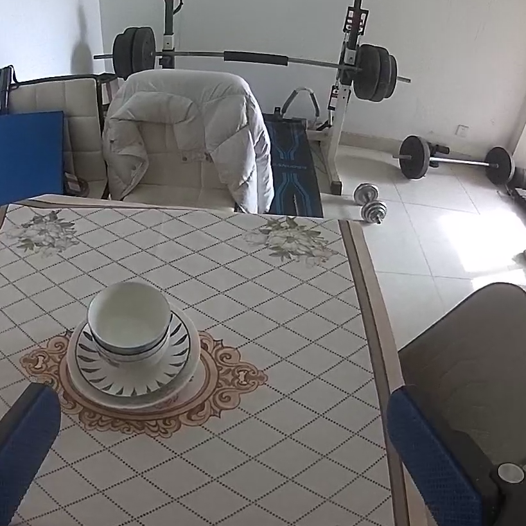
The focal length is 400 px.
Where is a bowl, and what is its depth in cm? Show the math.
Location: (130, 314)
Edges: (87, 321), (169, 321)
Span in the image = 169 − 87 = 82 px
Actual span ≈ 11.3 cm
Distance = focal length × actual span ÷ span in the image = 400 × 11.3 ÷ 82 = 55.1 cm
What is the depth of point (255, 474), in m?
0.50
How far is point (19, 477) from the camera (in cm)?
8.8
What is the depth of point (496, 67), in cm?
193.0
